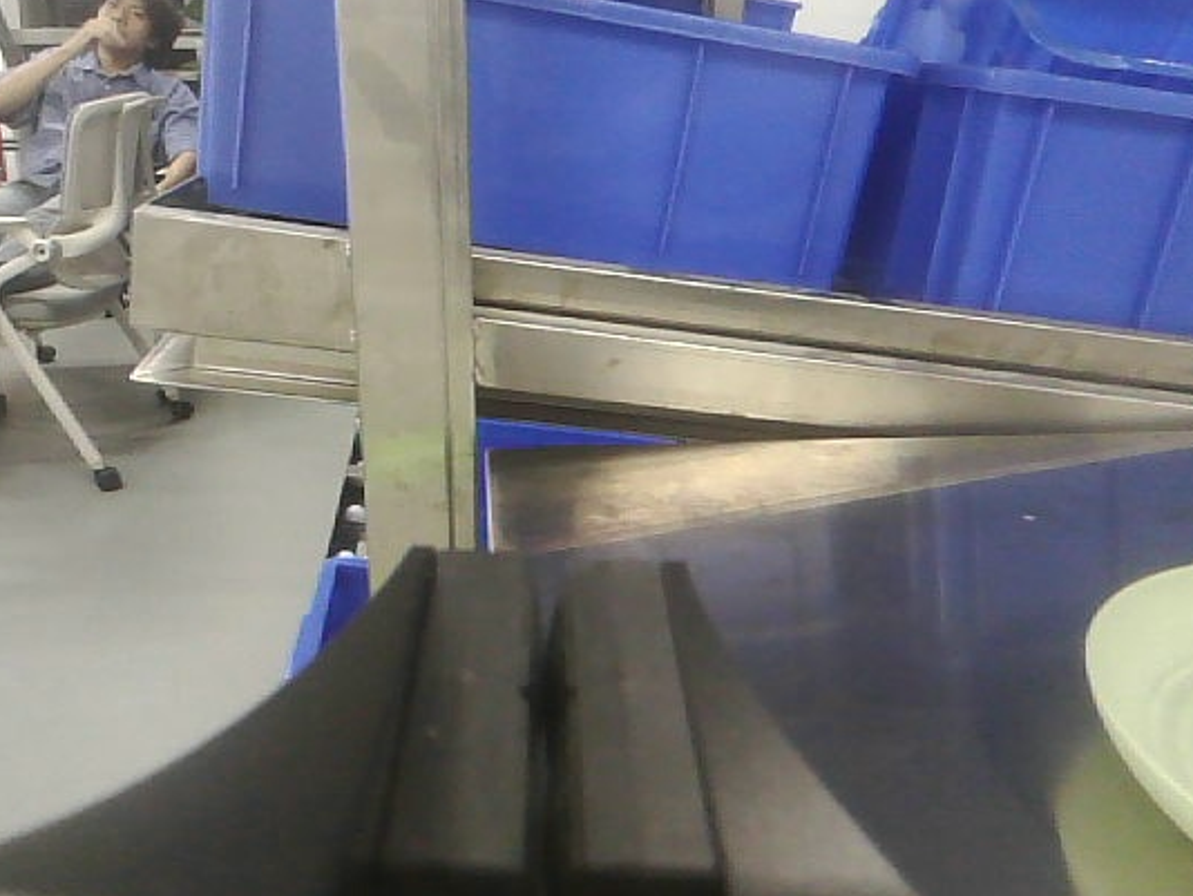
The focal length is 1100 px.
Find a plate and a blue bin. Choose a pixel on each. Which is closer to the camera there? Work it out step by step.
Plate: pixel (1176, 640), depth: about 38.3 cm
Blue bin: pixel (1026, 193), depth: about 67.8 cm
Depths: 38.3 < 67.8
Closer: plate
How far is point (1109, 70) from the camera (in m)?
0.655
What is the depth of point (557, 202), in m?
0.736
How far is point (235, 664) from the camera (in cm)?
180.2
